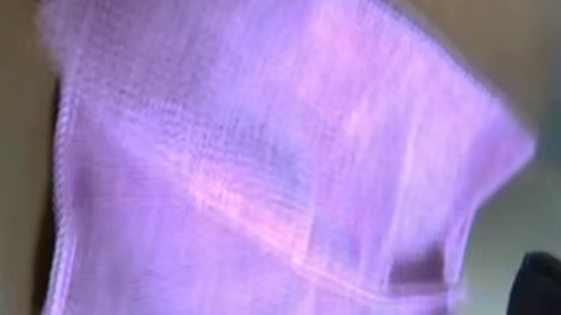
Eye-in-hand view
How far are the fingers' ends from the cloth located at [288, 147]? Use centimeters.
The cloth located at [288, 147] is 12.1 centimeters away.
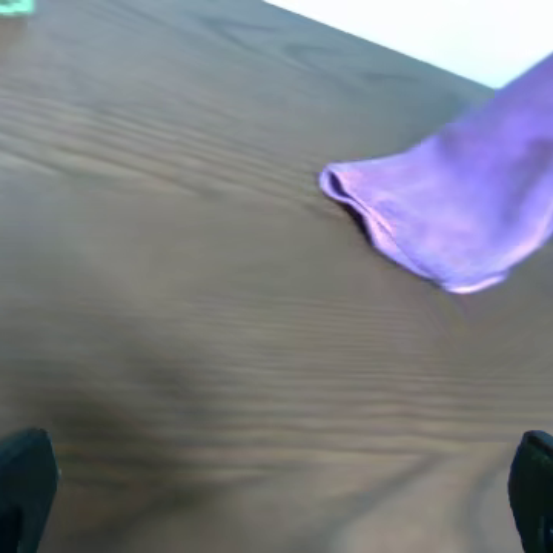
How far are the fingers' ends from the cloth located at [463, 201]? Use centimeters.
The cloth located at [463, 201] is 36.5 centimeters away.
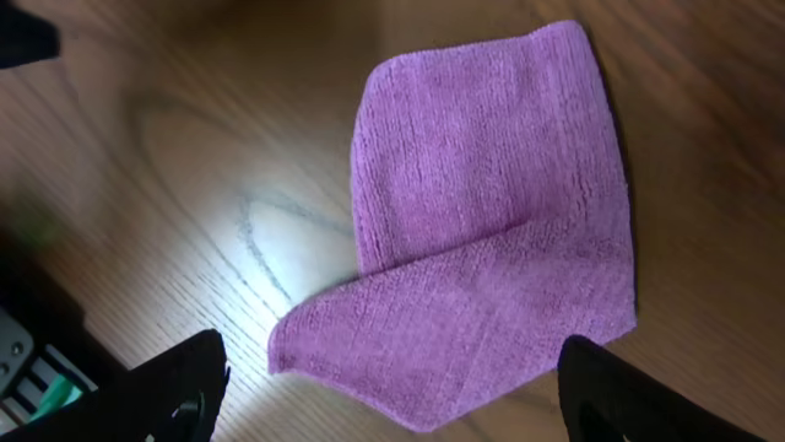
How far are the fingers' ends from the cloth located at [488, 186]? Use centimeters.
The cloth located at [488, 186] is 17.9 centimeters away.
